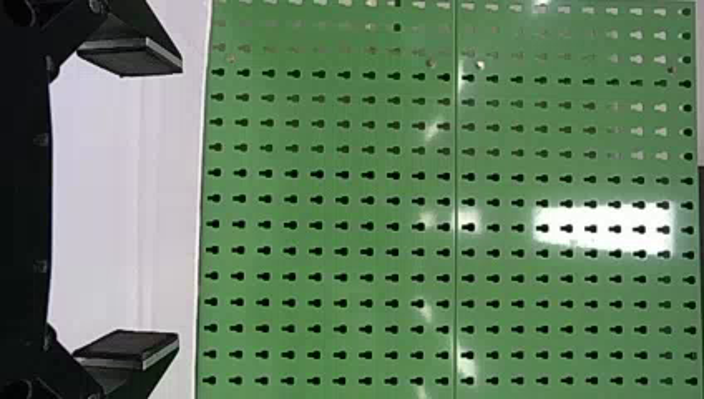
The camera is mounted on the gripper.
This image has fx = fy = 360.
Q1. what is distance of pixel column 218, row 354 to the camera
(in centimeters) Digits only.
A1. 61.2

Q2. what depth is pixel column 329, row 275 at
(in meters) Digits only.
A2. 0.622

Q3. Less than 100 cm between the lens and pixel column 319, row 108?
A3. yes

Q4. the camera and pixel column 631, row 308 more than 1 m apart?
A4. no

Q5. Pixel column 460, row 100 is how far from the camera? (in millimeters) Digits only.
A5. 646

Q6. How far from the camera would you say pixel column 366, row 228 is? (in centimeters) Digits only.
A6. 63.8

